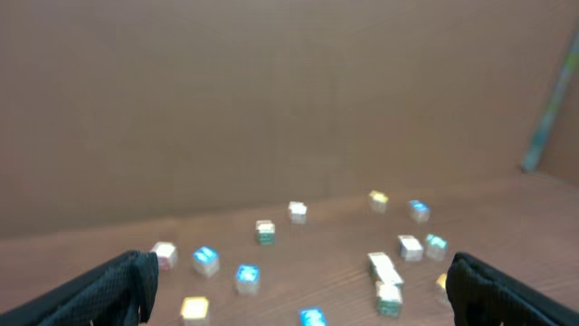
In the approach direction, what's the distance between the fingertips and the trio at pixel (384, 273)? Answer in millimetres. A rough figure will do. About 279 mm along the axis.
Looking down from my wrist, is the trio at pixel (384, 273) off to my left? no
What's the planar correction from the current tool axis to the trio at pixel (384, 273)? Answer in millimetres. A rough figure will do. Go 154 mm right and 298 mm down.
